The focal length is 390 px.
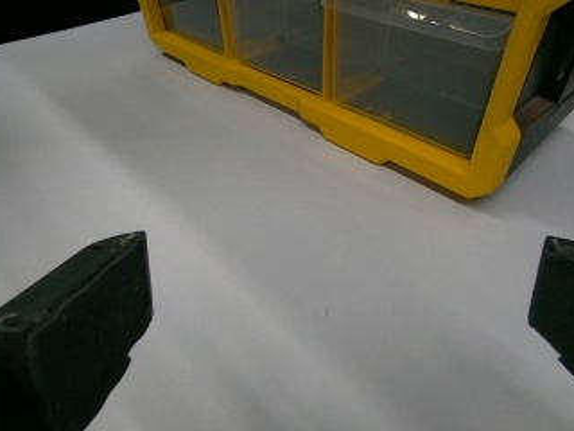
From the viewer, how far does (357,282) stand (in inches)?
7.81

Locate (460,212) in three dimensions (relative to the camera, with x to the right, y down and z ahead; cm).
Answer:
(10.5, -0.2, 23.1)

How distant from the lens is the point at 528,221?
0.222 metres

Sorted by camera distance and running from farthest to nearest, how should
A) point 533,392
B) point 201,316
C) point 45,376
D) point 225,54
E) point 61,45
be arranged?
point 61,45 > point 225,54 > point 201,316 > point 533,392 > point 45,376

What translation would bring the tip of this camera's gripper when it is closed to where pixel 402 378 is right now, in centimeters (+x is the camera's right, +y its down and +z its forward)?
(3.6, 6.2, 4.9)

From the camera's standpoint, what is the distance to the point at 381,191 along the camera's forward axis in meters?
0.250

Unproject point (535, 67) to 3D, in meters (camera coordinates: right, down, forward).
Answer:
(0.125, -0.074, 0.189)

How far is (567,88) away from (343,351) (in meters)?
0.203

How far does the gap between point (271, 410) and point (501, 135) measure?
0.171 m

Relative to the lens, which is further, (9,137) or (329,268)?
(9,137)

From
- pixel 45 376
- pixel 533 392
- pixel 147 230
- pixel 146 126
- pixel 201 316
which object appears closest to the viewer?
pixel 45 376

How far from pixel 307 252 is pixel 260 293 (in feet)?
0.119

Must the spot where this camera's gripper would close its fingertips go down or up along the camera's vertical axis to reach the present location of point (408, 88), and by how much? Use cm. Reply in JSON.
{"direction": "up", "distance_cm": 8.4}

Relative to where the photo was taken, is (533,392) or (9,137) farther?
(9,137)

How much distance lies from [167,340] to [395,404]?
0.341 ft

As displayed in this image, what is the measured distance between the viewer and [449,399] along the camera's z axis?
153 mm

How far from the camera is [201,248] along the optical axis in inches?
8.76

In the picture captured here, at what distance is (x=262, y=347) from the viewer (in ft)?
0.577

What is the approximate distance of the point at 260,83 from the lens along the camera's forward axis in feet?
1.080

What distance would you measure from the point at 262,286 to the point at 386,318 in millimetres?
63

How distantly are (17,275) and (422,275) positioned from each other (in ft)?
0.716

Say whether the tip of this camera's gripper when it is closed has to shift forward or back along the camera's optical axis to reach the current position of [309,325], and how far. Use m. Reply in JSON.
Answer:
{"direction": "forward", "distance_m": 0.071}

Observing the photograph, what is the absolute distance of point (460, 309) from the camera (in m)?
0.183

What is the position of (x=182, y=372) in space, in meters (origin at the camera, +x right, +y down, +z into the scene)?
(-0.045, 0.068, 0.170)

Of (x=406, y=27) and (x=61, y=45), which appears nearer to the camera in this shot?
(x=406, y=27)

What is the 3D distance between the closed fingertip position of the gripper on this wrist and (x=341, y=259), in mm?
101

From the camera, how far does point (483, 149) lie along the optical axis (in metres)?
0.206
